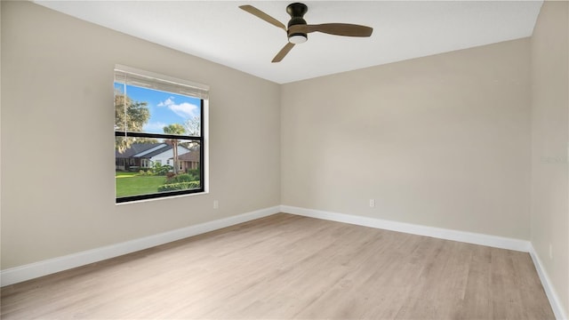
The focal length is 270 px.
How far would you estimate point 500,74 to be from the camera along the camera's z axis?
3.27 m

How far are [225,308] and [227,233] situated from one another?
1943mm

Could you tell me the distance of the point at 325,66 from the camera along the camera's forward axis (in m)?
4.22

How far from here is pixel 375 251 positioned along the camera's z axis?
3191mm

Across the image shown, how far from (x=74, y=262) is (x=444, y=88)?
15.7 ft

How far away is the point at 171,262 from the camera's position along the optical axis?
9.29 feet

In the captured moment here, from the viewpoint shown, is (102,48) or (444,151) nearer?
(102,48)

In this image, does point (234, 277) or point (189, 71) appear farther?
point (189, 71)

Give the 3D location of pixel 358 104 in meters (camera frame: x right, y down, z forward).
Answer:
(1.21, -0.90, 4.39)

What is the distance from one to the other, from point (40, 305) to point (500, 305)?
11.4 ft

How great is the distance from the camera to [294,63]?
13.4 ft

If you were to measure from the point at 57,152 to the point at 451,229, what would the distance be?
4625mm

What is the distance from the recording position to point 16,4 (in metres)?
2.35

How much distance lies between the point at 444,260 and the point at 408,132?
182 cm

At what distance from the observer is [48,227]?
254cm

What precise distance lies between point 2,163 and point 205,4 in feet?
7.26

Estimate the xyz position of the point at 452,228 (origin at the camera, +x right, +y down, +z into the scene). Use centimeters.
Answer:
(223, 92, 360)

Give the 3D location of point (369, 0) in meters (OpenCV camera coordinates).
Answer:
(0.74, -1.40, 2.37)

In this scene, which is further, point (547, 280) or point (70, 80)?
point (70, 80)

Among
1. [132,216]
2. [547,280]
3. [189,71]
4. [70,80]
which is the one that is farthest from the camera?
[189,71]

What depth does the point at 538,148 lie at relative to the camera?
8.99 ft

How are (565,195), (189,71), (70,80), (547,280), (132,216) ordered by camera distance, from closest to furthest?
1. (565,195)
2. (547,280)
3. (70,80)
4. (132,216)
5. (189,71)

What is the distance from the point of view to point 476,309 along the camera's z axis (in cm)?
199
